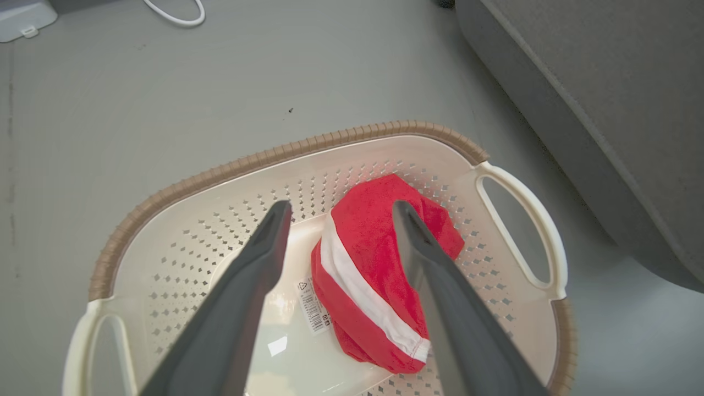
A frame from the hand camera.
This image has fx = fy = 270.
**Question:** Report the depth value at the point at 636,327. I need it in centimeters.
**Answer:** About 34.7 centimetres.

**Question:** Give me the range from the camera to the point at 629,124. I need it in centimeters.
**Answer:** About 26.1 centimetres.

**Question:** How far is the point at 589,197 from where the picture was taken? I need it in centimeters.
**Answer:** About 33.6 centimetres.

**Question:** Is the point at 522,234 in excess of 80 centimetres from the lens? Return a boolean.
**Answer:** False

**Question:** The point at 522,234 from the point at 629,124, distance? I need it in centimeters.
**Answer:** About 17.9 centimetres.

